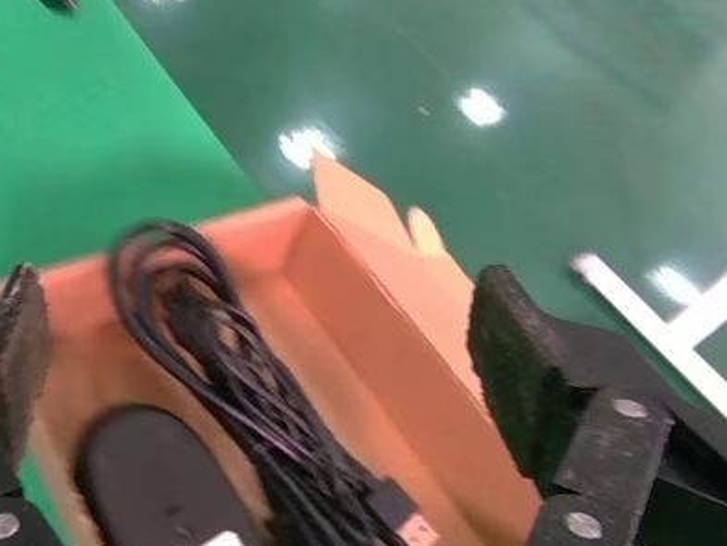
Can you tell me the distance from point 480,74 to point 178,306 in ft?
5.719

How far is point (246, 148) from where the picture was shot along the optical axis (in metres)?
1.655

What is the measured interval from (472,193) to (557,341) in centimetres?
158.2

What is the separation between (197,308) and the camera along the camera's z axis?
1.288ft

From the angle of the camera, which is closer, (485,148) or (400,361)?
(400,361)

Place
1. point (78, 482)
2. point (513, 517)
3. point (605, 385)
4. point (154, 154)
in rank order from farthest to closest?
1. point (154, 154)
2. point (513, 517)
3. point (78, 482)
4. point (605, 385)

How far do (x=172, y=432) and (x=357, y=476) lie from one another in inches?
3.69

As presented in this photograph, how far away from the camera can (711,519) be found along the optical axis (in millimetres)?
111

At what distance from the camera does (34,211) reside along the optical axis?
17.36 inches

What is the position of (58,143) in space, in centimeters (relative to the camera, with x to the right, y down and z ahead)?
(-19.4, -8.3, 48.8)

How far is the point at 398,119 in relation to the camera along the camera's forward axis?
1819 mm

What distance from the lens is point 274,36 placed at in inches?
75.39

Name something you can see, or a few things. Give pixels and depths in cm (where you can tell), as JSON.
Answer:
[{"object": "mouse", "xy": [156, 515], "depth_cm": 34.0}, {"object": "cable", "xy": [248, 374]}, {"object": "box", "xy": [396, 337], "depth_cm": 44.9}]

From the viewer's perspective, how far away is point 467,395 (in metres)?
0.429

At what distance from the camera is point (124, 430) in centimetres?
35.7

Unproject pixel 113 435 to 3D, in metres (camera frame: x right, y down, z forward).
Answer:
(-0.112, 0.074, 0.352)

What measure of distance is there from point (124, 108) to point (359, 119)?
127.7cm

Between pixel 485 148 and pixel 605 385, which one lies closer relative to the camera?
pixel 605 385
